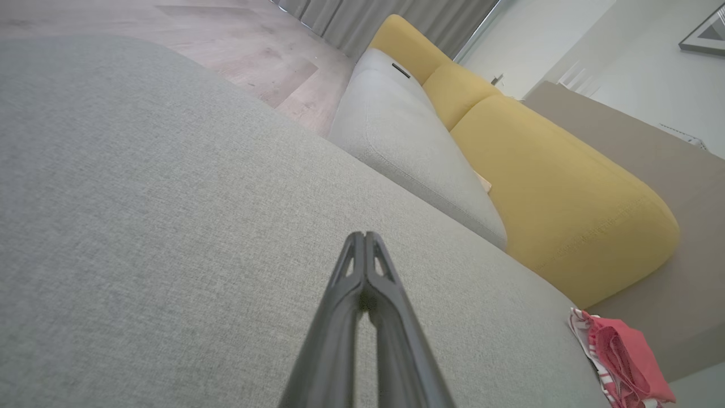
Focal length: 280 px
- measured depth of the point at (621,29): 149.4 centimeters
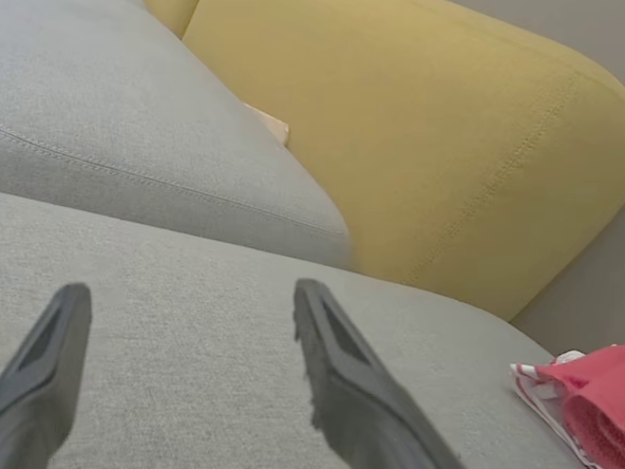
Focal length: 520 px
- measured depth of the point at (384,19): 93.4 centimeters
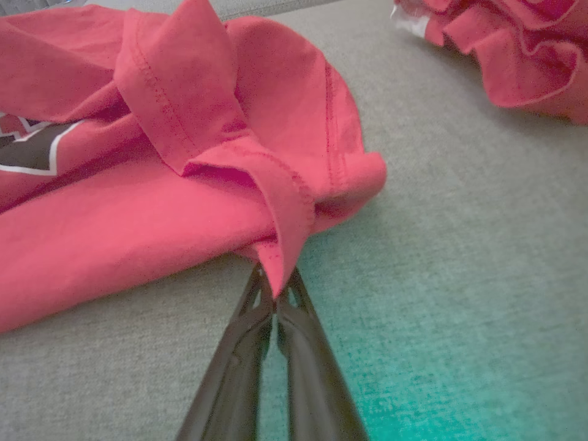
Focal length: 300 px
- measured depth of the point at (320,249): 11.3 centimeters
